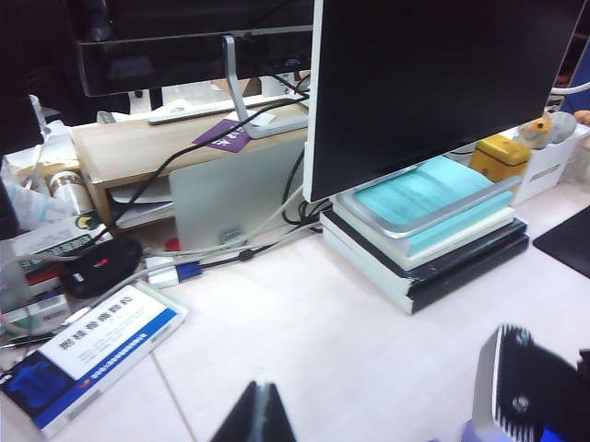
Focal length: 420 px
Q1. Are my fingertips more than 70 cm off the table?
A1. no

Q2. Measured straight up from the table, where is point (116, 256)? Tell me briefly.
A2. It's 4 cm up.

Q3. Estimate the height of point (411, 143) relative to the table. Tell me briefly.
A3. It's 22 cm up.

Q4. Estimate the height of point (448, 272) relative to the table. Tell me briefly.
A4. It's 3 cm up.

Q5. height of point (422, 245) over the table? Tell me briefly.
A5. Its height is 8 cm.

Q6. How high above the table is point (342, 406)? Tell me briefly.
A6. It's 0 cm up.

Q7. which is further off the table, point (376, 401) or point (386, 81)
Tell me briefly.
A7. Point (386, 81) is higher.

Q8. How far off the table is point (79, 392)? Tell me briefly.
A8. Its height is 2 cm.

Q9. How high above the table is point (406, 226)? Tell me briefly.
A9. It's 10 cm up.

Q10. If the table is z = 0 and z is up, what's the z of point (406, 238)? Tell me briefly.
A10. Its height is 10 cm.

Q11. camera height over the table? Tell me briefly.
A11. It's 46 cm up.

